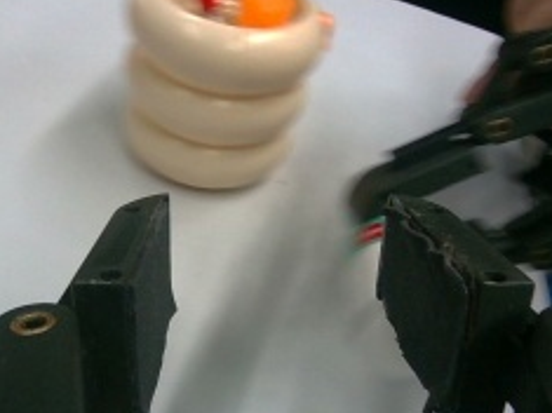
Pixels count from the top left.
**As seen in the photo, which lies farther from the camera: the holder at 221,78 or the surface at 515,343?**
the holder at 221,78

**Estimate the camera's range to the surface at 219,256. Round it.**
roughly 27 cm

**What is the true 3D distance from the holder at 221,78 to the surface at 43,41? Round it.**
roughly 20 cm

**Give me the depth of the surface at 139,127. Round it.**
roughly 28 cm

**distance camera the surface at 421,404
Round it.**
roughly 24 cm

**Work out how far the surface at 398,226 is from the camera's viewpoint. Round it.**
roughly 10 cm

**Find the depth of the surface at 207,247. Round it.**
roughly 27 cm

